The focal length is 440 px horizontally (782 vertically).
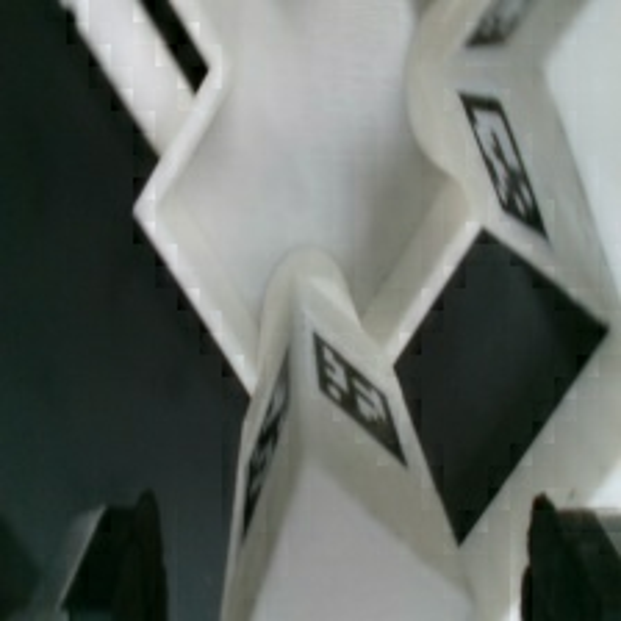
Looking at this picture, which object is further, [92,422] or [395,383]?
[92,422]

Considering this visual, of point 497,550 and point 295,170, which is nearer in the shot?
point 295,170

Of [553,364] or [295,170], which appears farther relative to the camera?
[553,364]

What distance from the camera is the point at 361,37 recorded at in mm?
145

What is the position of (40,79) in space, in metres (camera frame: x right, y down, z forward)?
(-0.087, -0.041, 0.140)

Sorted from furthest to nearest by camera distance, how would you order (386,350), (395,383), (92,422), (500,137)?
(92,422) → (386,350) → (395,383) → (500,137)

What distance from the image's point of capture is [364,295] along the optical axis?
15.9 cm

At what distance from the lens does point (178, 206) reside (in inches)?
5.67

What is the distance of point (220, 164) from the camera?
148mm

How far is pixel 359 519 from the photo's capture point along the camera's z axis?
0.216 ft

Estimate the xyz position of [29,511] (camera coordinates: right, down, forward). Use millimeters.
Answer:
(-106, 43, 162)

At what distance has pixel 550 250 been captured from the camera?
3.52 inches

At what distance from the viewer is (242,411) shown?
163mm

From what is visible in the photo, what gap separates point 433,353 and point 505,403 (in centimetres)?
3.2

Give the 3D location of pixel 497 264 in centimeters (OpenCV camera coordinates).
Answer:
(6.8, -0.8, 16.3)

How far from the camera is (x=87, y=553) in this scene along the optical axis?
7.2cm

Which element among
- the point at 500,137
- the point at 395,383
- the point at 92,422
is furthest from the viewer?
the point at 92,422

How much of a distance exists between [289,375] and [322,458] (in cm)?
2.5

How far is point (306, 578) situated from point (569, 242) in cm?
5.7

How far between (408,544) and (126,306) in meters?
0.119

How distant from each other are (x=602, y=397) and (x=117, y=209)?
17.9 cm

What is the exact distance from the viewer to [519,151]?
84 millimetres

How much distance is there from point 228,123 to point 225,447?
0.067 m
